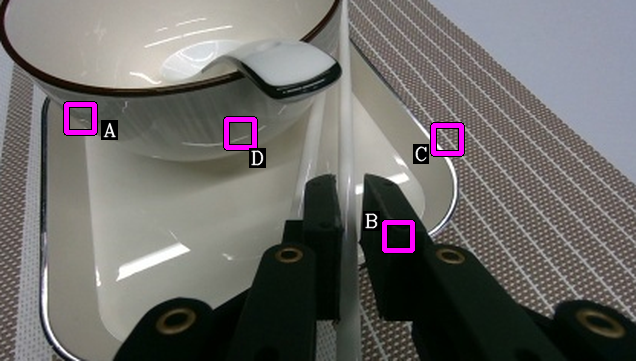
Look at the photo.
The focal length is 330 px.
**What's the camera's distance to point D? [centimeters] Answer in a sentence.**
The distance between the camera and point D comes out to 10.9cm.

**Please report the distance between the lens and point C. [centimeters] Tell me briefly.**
The image puts point C at a depth of 16.5cm.

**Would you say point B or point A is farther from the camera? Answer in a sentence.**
For point B versus point A, the deeper object is point A.

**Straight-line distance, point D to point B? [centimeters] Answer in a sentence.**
The 3D distance between point D and point B comes to 6.2cm.

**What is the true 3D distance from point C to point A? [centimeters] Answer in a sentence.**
The Euclidean distance from point C to point A measures 15.2cm.

